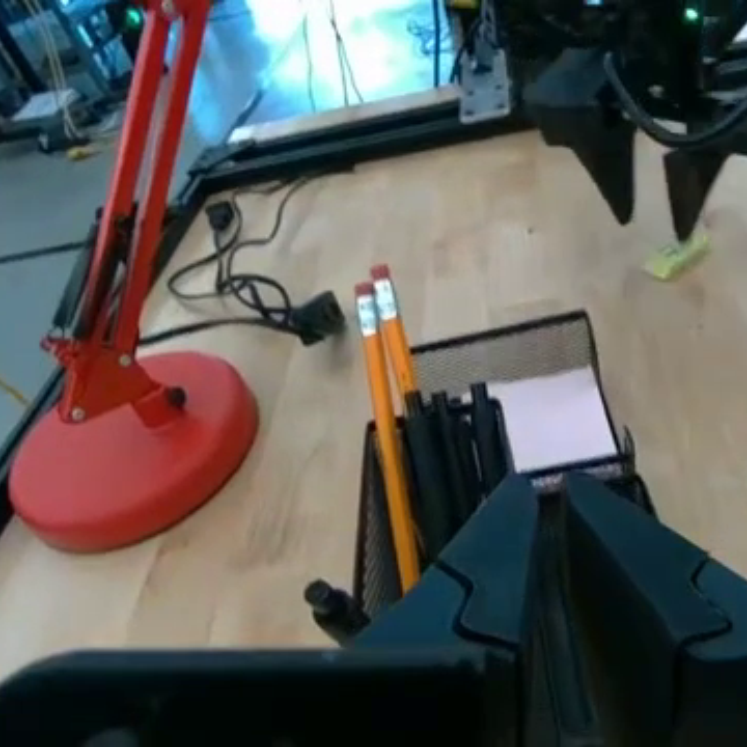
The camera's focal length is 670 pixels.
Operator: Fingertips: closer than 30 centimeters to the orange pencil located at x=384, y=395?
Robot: Yes.
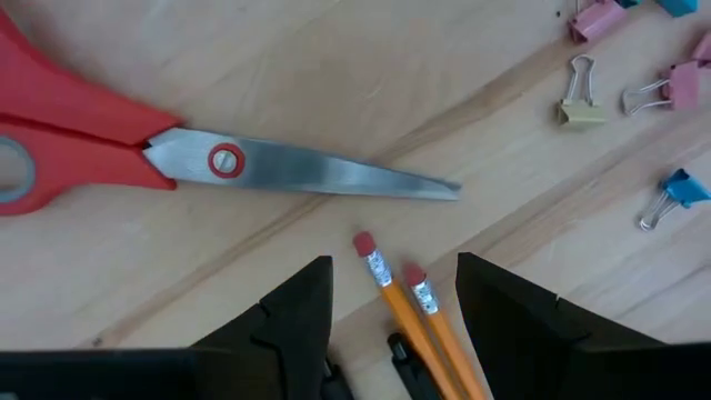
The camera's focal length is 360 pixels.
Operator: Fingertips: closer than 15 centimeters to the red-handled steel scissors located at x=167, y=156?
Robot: Yes.
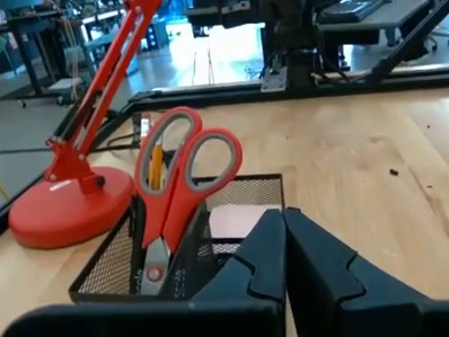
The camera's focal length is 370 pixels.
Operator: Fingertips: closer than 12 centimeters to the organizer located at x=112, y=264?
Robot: No.
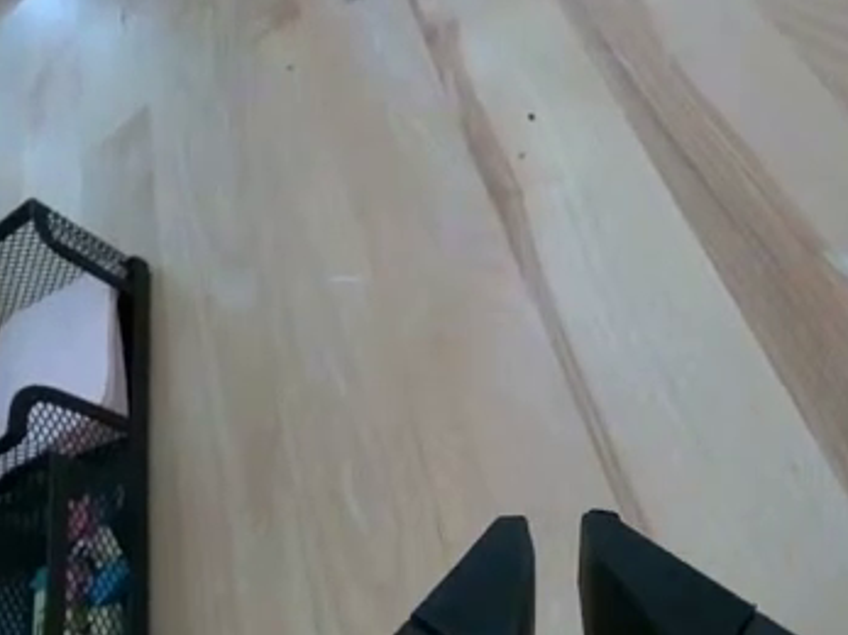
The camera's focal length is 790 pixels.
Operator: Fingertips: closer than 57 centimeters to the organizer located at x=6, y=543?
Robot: Yes.
